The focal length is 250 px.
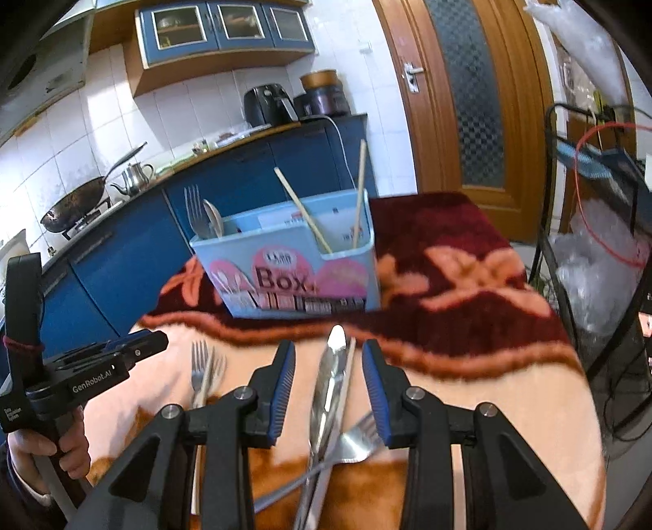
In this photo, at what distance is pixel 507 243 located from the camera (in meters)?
0.272

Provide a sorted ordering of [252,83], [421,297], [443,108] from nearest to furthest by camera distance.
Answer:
[421,297], [443,108], [252,83]

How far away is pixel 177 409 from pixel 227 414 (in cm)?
1.8

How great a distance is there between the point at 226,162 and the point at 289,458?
2.923ft

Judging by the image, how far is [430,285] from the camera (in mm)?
271

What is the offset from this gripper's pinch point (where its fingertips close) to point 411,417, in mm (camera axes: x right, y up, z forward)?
(26, -6, -61)

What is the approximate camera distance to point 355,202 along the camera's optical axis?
0.242 metres

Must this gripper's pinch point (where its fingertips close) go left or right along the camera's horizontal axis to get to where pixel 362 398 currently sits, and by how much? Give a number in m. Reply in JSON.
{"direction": "right", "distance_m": 0.026}

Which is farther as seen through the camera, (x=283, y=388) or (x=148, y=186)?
(x=148, y=186)

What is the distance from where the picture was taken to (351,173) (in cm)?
133.4

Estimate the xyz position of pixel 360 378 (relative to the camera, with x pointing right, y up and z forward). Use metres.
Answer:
(0.027, -0.076, 0.191)

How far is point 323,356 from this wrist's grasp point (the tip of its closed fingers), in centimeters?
8.7

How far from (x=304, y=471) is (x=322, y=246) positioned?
212 mm

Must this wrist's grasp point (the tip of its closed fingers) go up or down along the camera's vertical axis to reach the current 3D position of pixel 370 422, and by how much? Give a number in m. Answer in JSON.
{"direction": "down", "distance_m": 0.061}

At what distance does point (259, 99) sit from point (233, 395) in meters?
1.345

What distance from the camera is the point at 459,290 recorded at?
0.244 m

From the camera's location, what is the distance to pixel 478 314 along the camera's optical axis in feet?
0.660

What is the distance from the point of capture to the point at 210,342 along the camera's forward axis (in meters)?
0.263

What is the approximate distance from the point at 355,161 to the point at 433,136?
487 mm

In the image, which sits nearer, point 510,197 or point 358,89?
point 510,197

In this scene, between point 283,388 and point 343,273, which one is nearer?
point 283,388

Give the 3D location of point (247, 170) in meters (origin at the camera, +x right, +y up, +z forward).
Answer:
(-0.299, 0.425, 0.839)

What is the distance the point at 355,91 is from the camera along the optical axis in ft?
3.962

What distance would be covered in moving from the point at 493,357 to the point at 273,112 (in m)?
1.320

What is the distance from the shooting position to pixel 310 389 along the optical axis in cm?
19.1

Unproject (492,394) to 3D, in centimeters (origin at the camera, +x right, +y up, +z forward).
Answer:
(12.2, -8.2, 14.2)

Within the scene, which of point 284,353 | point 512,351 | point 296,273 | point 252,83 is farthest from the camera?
point 252,83
